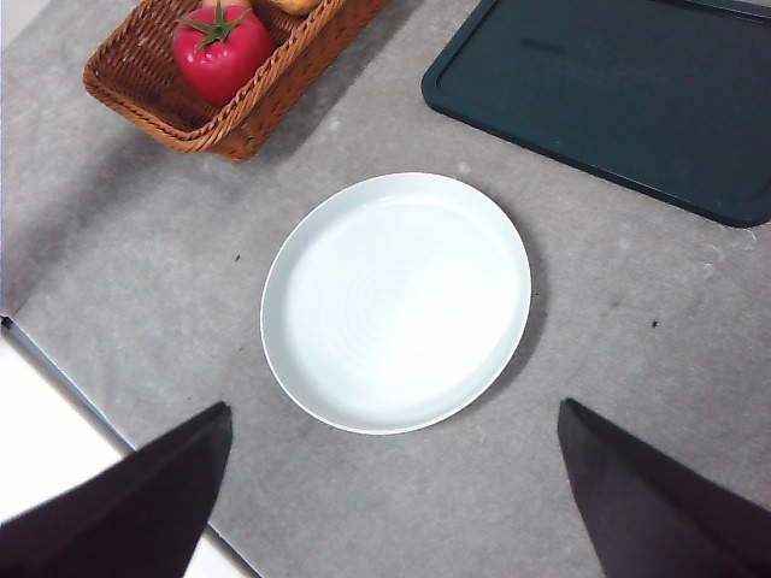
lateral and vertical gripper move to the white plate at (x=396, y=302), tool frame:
Right 0.1 cm, then down 7.2 cm
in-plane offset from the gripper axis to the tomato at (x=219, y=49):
Left 14.4 cm, then up 9.2 cm
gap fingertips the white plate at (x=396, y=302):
24.9 cm
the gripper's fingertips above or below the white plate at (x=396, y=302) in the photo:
Below
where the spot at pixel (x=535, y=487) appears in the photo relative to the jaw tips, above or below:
Below
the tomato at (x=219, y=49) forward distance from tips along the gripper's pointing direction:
38.4 cm
